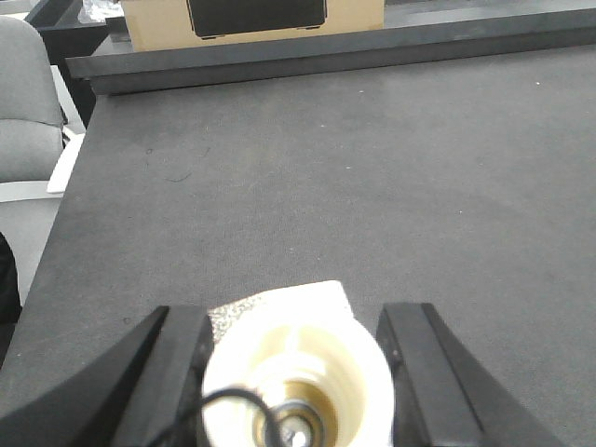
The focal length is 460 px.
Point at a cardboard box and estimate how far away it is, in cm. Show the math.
Location: (160, 23)
Edge pixels: (128, 25), (382, 25)
Size in the image = 382 − 128 = 254 px
True size ≈ 46.5 cm
Depth = focal length × true size / size in the image = 460 × 46.5 / 254 = 84.2 cm
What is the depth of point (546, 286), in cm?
52.2
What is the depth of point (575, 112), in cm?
76.7
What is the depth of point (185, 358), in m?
0.094
